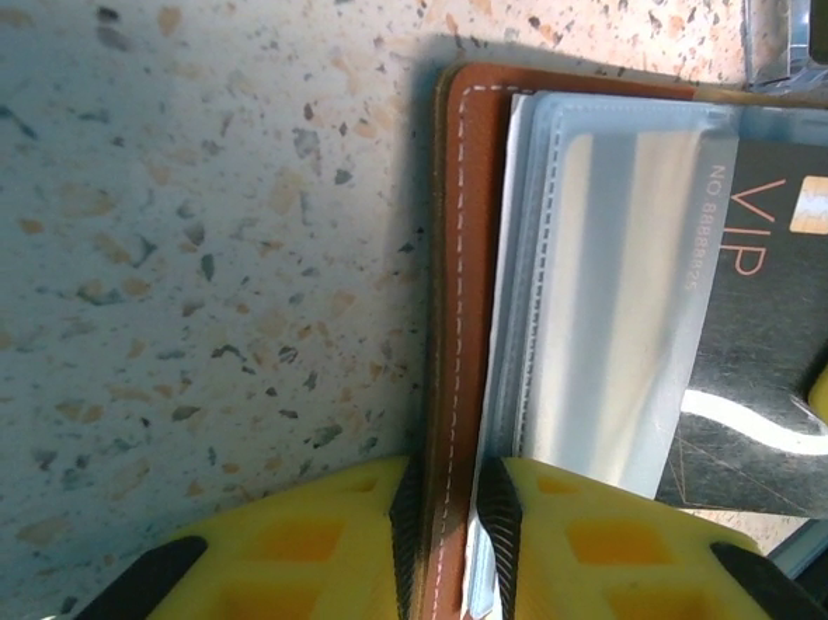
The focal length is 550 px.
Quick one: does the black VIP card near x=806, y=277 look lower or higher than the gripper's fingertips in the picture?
higher
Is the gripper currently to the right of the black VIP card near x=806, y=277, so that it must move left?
no
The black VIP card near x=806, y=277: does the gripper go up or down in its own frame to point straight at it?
up
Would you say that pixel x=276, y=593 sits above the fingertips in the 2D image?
no
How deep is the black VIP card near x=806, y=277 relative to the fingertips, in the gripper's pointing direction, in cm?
around 3.2 cm
